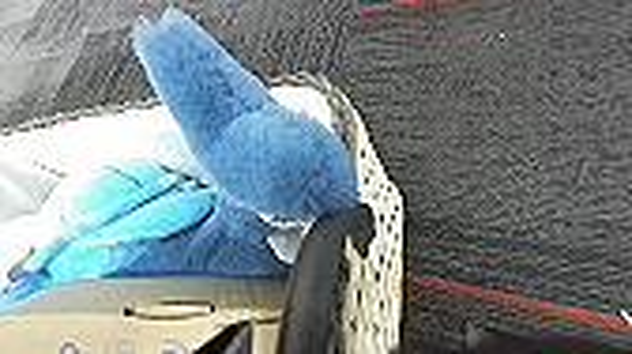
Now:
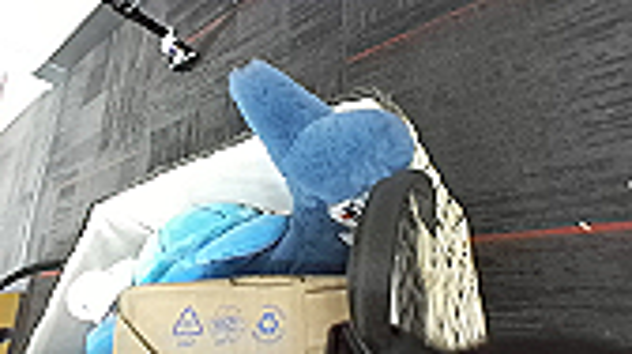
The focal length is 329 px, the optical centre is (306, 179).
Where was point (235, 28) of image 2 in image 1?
out of view
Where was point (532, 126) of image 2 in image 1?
[586, 156]
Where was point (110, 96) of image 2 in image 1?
out of view
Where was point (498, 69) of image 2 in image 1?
[555, 69]
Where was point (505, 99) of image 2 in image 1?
[556, 110]
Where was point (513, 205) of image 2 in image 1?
[529, 257]
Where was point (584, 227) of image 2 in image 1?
[631, 322]
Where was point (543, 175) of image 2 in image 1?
[585, 227]
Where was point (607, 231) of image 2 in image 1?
out of view
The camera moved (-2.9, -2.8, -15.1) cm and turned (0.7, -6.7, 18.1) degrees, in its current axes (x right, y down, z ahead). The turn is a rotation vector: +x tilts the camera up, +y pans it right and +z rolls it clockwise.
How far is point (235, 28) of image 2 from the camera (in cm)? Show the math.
Same point in image 1: out of view, so can't triangulate
Depth ≈ 82.1 cm
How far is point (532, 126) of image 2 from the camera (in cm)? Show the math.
Same point in image 1: (586, 156)
Lens distortion: small
With the camera's turn undone = (586, 156) rotated by (-0.7, 6.7, -18.1) degrees = (635, 56)
Disparity in x = 635 - 532 = 103 px
Pixels from centre = 635 - 306 = 329 px
Depth = (focal length · move right - pixels from centre · move ahead) / disparity = (329 · (-2.9) - 329 · (-15.1)) / 103 = (-954.1 - (-4967.9)) / 103 = 4013.8 / 103 = 39.0 cm
